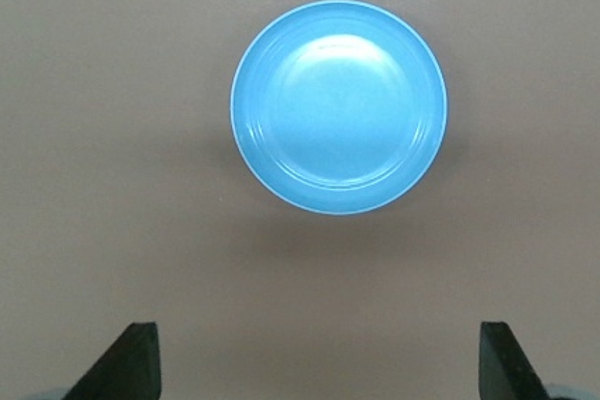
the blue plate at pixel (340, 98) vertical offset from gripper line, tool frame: 60 mm up.
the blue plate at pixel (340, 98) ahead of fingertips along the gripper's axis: 354 mm.
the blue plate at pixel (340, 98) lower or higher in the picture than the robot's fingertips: Higher.
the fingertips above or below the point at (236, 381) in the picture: Above.
